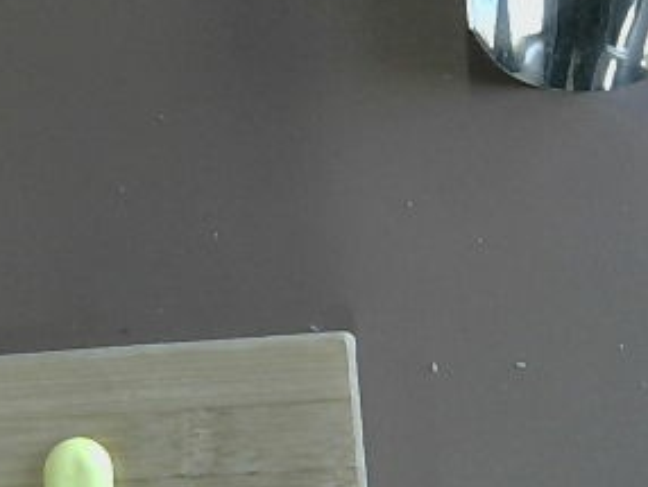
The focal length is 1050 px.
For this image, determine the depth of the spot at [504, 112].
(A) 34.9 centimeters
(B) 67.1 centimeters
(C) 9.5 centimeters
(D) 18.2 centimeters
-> A
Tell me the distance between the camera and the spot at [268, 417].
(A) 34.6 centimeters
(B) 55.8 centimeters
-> A
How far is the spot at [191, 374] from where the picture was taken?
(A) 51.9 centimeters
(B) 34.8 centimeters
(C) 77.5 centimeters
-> B
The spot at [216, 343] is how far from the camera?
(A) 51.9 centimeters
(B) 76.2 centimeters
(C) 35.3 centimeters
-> C
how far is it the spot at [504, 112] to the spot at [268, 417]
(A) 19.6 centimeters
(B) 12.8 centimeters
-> B
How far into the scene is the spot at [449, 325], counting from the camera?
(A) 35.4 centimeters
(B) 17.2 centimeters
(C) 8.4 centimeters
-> A
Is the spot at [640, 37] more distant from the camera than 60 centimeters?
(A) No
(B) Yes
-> A
